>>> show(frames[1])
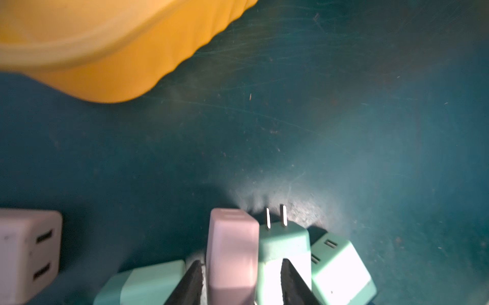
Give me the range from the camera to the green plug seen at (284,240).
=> 0.107 m.
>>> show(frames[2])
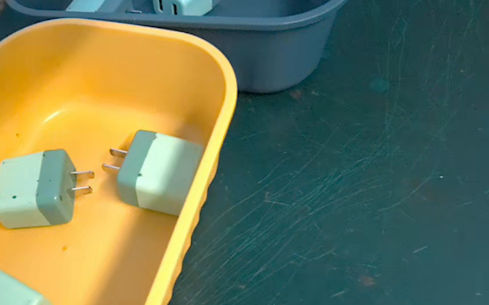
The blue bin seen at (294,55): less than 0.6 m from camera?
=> Yes.
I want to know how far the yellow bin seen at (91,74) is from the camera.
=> 0.257 m.
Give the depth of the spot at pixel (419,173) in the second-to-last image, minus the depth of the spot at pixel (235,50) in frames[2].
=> -0.086 m.
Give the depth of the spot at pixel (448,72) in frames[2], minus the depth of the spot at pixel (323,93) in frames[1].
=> 0.161 m.
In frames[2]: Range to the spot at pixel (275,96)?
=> 0.287 m.
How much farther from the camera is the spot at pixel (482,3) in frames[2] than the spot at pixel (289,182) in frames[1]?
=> 0.208 m.
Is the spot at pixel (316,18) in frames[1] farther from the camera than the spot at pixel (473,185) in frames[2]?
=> No.
